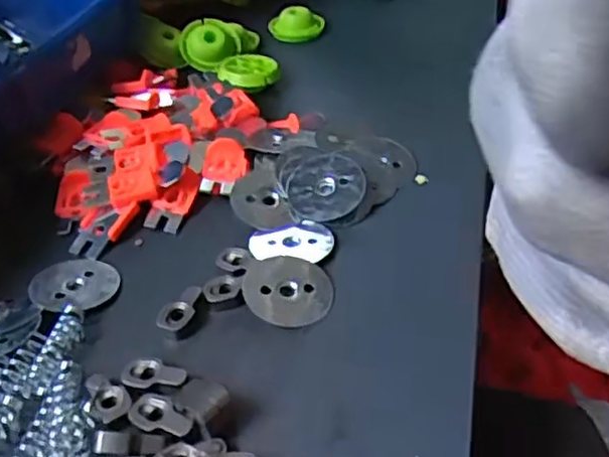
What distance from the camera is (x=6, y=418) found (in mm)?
305

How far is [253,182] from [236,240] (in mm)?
48

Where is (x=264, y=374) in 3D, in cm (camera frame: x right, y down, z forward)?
(-1.9, 6.8, 32.4)

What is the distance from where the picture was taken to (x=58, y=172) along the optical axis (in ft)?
1.47

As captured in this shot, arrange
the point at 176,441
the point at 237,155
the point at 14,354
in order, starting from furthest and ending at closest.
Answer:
the point at 237,155 > the point at 14,354 > the point at 176,441

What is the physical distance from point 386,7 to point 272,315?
0.44 m

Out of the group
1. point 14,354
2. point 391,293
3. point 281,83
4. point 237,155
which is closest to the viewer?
point 14,354

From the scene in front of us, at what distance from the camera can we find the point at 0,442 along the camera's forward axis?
0.30m

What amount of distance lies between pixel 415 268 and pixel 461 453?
0.12 m

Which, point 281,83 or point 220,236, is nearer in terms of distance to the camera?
point 220,236

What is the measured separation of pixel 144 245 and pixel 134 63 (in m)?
0.22

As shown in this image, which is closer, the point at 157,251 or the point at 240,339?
the point at 240,339

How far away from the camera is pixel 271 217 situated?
407 mm

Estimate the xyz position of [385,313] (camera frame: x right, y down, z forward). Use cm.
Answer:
(4.1, 4.4, 36.0)

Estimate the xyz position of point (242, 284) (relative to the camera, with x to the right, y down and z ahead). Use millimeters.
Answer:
(-33, 29, 363)

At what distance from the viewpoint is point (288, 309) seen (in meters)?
0.35

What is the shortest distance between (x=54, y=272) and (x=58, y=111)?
0.427 feet

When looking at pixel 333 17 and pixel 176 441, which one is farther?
pixel 333 17

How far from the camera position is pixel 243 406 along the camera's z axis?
311mm

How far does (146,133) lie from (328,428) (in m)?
0.24

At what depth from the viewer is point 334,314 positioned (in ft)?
1.16

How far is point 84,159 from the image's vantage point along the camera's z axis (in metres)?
0.45

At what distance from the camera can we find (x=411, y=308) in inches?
14.25
